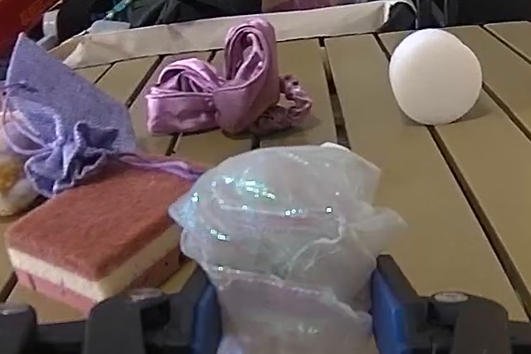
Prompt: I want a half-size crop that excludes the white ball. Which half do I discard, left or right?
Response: right

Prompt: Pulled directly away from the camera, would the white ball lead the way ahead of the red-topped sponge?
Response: yes

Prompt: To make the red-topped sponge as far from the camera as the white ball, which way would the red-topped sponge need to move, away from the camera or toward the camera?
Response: away from the camera

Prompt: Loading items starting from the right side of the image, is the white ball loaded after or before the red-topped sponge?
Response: before

